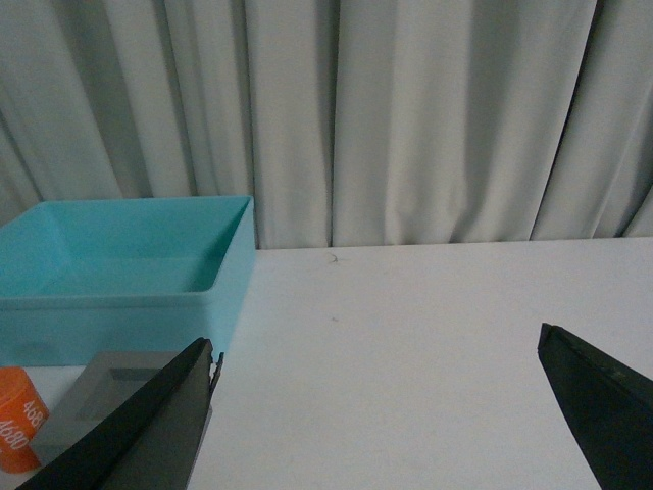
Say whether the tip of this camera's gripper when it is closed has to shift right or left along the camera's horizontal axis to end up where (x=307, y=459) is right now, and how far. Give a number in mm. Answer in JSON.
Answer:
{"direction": "left", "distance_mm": 25}

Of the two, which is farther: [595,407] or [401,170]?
[401,170]

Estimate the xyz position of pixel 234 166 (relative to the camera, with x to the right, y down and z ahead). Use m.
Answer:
(-0.128, -0.115, 0.562)

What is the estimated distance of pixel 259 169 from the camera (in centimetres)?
56.6

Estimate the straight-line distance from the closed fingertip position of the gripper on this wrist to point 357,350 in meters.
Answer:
0.37

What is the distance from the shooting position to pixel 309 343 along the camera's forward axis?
1.553ft

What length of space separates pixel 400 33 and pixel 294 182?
0.24 metres

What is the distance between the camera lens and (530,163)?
1.877 ft

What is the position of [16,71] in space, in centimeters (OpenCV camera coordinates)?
(-37.8, -21.7, 49.1)

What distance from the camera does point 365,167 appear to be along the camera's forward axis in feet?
1.87

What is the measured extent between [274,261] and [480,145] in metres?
0.34

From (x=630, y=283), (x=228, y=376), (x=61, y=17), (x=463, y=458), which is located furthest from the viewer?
(x=630, y=283)

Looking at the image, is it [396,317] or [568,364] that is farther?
[396,317]

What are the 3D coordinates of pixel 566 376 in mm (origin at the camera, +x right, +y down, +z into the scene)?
(54, 28, 91)

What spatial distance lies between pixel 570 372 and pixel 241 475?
32.6cm

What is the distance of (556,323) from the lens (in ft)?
1.61

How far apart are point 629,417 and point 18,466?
443 mm

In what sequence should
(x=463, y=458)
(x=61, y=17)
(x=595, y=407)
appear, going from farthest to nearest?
(x=61, y=17)
(x=463, y=458)
(x=595, y=407)

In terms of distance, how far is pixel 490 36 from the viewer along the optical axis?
0.49 meters

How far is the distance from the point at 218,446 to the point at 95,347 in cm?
17.7

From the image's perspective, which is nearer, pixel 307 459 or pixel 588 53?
pixel 307 459

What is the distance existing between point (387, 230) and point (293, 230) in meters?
0.15

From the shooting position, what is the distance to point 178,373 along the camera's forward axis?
0.08 m

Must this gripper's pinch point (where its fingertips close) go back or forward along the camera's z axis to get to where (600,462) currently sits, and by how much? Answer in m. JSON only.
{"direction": "back", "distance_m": 0.018}

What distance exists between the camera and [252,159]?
22.46 inches

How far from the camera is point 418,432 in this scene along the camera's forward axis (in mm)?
371

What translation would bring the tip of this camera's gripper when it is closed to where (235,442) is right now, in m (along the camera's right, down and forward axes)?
(-0.091, 0.152, 0.267)
